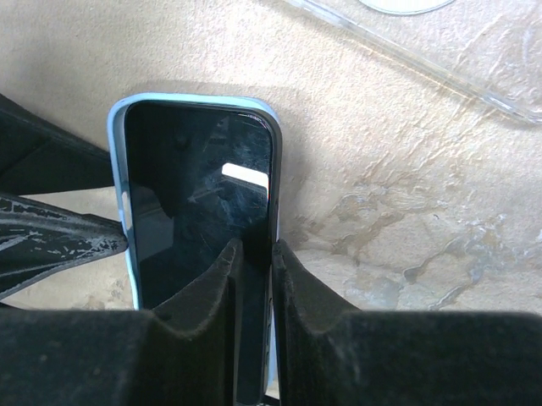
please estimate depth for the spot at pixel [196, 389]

Its depth is about 5.7 centimeters.

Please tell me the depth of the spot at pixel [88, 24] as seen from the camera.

Around 15.4 centimeters.

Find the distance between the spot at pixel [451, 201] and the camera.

I'd say 14.6 centimeters.

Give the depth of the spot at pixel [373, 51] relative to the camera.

13.3 centimeters from the camera.

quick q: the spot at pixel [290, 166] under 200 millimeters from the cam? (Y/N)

Y.

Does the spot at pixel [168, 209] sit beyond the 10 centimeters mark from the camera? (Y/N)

Y.

